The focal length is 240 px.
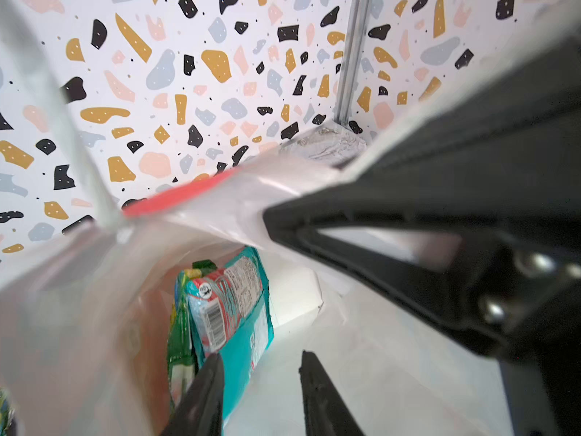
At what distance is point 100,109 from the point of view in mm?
351

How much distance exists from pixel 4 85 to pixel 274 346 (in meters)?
0.46

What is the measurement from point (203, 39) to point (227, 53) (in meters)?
0.05

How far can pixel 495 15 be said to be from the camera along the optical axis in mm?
428

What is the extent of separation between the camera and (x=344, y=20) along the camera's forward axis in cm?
58.2

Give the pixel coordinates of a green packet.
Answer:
(180, 339)

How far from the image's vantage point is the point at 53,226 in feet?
1.25

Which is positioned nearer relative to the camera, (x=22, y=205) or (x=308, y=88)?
(x=22, y=205)

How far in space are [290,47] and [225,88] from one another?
0.546ft

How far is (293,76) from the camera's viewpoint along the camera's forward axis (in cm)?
56.8

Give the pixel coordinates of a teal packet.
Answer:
(243, 301)

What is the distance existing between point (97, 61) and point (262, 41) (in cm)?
28.6

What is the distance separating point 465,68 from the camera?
485 mm

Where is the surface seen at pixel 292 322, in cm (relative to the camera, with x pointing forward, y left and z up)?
(33.0, 0.0, -13.4)

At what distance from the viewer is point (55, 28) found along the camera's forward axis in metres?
0.28

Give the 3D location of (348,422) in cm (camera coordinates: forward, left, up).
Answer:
(6.1, -1.4, -4.8)

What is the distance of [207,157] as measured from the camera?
52.6cm

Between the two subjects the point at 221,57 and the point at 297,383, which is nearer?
the point at 297,383

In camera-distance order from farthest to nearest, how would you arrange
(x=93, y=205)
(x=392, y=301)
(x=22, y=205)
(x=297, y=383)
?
(x=93, y=205)
(x=22, y=205)
(x=297, y=383)
(x=392, y=301)
